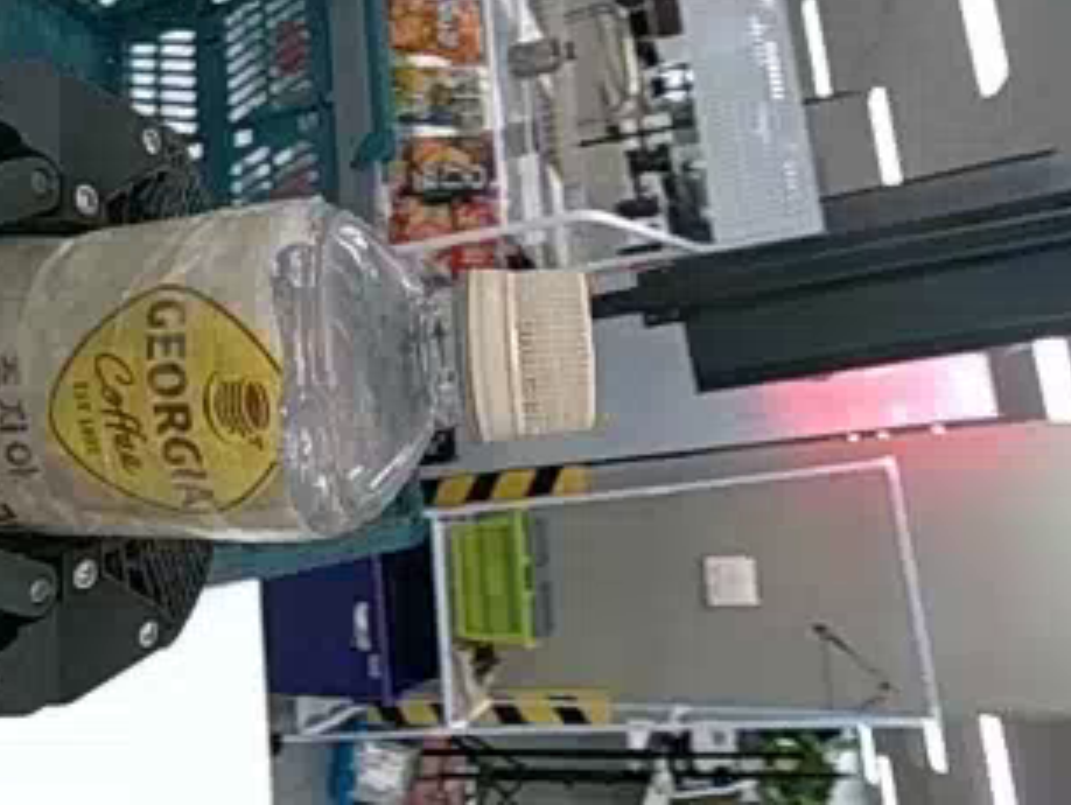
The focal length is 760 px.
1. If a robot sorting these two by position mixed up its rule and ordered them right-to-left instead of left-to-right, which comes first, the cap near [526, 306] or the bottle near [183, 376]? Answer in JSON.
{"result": "the cap"}
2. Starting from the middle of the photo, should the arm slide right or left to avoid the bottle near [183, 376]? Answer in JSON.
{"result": "right"}
